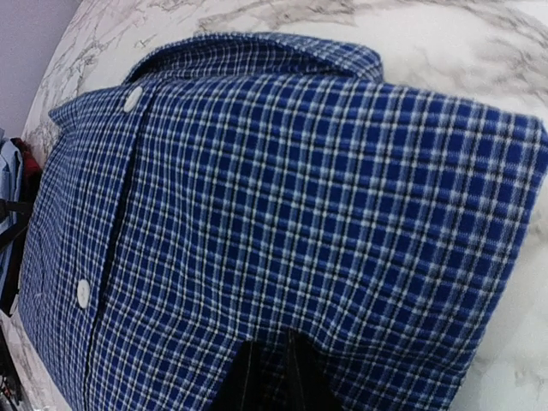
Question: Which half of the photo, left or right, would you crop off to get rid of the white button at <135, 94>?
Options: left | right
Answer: left

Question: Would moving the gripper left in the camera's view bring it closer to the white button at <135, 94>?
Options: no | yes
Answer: yes

